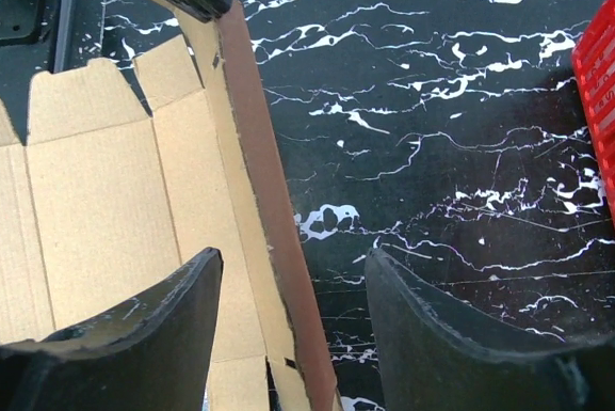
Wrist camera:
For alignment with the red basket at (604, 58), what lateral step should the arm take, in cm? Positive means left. -21.8
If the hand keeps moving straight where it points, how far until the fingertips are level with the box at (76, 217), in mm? 106
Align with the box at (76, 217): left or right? left
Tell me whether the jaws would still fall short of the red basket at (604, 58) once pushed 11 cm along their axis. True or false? true
